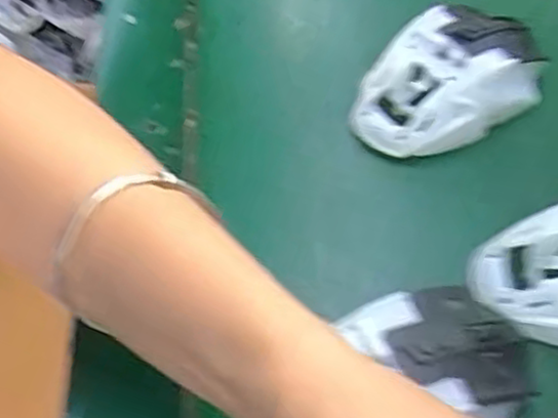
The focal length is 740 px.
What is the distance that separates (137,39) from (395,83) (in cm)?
15.4

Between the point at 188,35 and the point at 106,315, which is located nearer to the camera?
the point at 106,315

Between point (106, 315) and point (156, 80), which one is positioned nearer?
point (106, 315)

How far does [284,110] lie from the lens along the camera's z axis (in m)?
0.614

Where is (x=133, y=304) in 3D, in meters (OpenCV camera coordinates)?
(-0.048, 0.032, 0.246)

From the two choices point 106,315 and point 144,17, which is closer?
point 106,315

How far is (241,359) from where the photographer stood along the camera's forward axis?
0.700 ft

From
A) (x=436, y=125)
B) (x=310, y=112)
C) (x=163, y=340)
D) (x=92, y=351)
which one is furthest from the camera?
(x=310, y=112)

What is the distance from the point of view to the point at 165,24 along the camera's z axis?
437 millimetres

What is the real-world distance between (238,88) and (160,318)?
0.390 m

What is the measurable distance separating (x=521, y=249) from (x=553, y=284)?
25mm

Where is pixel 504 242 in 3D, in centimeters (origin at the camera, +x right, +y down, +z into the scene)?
(10.1, 1.5, 33.1)

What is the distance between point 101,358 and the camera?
317 millimetres

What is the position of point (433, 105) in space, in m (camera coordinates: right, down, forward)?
(0.077, -0.052, 0.370)

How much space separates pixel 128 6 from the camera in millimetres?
450

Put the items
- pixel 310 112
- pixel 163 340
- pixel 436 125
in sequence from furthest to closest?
pixel 310 112
pixel 436 125
pixel 163 340

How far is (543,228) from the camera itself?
32.2 cm

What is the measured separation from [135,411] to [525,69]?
260mm

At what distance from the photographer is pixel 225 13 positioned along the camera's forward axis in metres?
0.550

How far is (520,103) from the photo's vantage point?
394 millimetres

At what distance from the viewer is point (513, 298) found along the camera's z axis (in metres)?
0.318

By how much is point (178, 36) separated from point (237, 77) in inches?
6.76

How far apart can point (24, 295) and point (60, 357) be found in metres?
0.104
